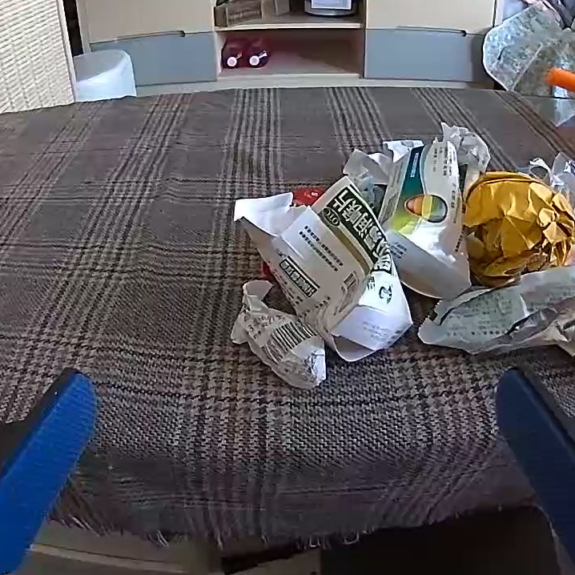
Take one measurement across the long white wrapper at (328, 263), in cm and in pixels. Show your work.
True size ≈ 7.0 cm
Opposite edges: (284, 292), (381, 229)
Size in the image = √((381 - 284)² + (292 - 229)²) = 116 px
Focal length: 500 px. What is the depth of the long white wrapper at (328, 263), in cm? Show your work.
Depth = focal length × true size / size in the image = 500 × 7.0 / 116 = 30.2 cm
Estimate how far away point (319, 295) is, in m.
0.296
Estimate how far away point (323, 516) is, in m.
0.285
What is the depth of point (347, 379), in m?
0.275
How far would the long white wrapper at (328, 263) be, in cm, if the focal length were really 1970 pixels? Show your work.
Depth = focal length × true size / size in the image = 1970 × 7.0 / 116 = 118.9 cm
